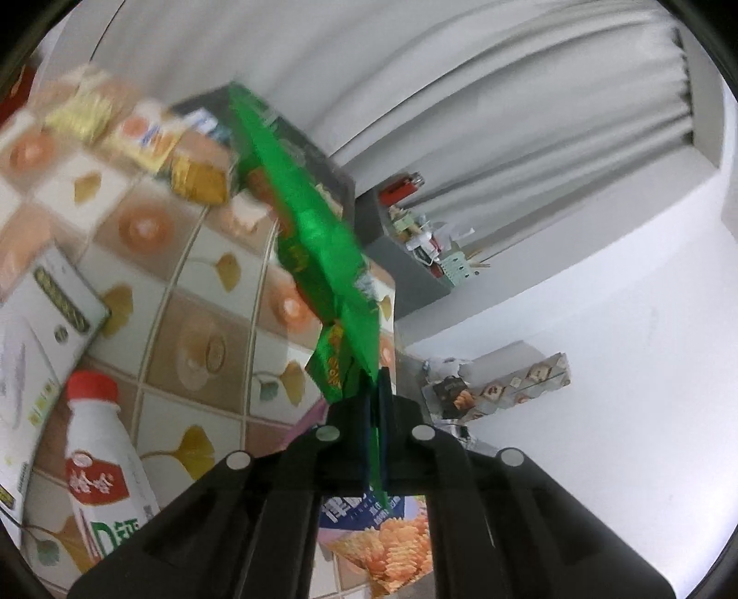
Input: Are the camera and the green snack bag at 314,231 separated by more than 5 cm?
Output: Yep
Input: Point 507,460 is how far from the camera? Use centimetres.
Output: ~6.2 cm
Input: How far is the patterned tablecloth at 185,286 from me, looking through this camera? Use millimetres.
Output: ~230 mm
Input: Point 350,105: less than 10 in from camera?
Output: Nope
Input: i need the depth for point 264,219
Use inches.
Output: ~14.3 in
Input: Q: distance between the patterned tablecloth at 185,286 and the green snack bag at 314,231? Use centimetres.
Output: ~19.9 cm
